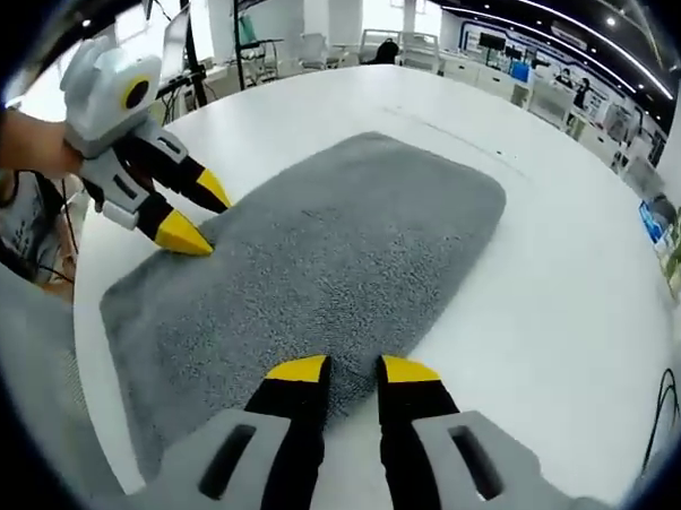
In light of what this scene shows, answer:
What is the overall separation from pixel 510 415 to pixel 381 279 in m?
0.129

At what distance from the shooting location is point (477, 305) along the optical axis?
14.7 centimetres

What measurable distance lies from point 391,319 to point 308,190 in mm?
129

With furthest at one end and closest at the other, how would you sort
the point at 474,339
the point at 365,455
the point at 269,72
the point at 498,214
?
the point at 269,72 → the point at 498,214 → the point at 474,339 → the point at 365,455

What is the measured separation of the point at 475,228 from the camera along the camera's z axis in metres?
0.169

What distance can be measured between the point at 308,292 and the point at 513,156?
0.378m

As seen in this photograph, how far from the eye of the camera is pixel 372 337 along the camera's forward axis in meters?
0.125

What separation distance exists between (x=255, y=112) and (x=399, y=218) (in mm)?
408

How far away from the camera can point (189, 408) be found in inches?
3.89

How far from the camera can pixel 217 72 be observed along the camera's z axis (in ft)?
4.549

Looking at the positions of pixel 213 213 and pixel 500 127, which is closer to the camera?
pixel 213 213

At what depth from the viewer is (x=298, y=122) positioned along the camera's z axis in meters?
0.340

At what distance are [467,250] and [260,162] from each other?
0.245 m

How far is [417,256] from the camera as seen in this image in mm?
153

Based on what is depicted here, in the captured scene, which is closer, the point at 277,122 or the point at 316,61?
the point at 277,122

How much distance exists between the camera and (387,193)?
0.192m

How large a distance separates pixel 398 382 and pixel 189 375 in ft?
0.398

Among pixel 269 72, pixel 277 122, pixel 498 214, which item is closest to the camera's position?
pixel 498 214

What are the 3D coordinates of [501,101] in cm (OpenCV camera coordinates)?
(56.9, -54.7, 57.0)

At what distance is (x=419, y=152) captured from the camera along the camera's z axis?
237mm

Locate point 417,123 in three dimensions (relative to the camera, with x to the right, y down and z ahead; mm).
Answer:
(127, -216, 337)

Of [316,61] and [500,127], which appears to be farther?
[316,61]

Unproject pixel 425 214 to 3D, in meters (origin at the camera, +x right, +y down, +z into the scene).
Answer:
(0.066, -0.032, 0.176)
